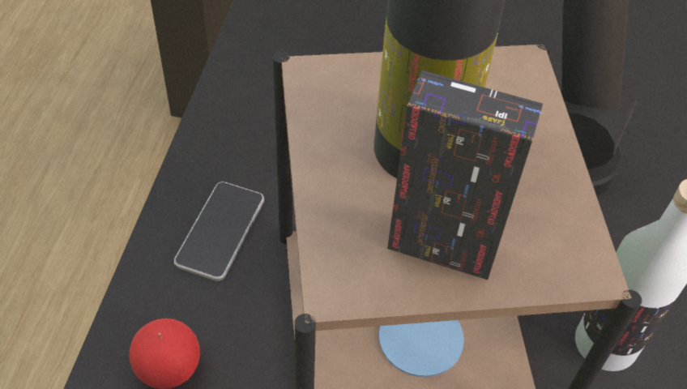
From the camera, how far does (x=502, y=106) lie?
60.7 centimetres

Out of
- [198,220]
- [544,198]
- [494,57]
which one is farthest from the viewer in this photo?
[198,220]

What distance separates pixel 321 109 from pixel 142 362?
351 millimetres

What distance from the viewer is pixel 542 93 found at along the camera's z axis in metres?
0.863

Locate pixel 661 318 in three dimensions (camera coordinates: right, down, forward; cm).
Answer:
(34.4, 13.5, 95.7)

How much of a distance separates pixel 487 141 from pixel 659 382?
571mm

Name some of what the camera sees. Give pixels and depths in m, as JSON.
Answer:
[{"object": "coaster", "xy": [422, 346], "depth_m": 1.032}, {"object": "box", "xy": [459, 172], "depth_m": 0.639}, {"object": "phone", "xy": [219, 231], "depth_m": 1.131}, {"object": "bottle", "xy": [648, 275], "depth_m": 0.890}]

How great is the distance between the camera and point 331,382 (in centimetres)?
100.5

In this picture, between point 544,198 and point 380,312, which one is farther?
point 544,198

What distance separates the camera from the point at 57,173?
7.714 feet

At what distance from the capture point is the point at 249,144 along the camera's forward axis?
4.035 ft

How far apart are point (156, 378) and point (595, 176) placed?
2.031 ft

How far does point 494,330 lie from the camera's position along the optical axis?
1053 millimetres

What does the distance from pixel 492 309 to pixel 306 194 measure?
19.0 centimetres

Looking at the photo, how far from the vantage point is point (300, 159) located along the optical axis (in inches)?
31.59

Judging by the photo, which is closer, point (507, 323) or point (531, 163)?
point (531, 163)

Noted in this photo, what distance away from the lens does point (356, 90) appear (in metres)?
0.857

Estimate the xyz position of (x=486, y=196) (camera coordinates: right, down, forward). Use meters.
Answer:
(0.105, 0.001, 0.650)
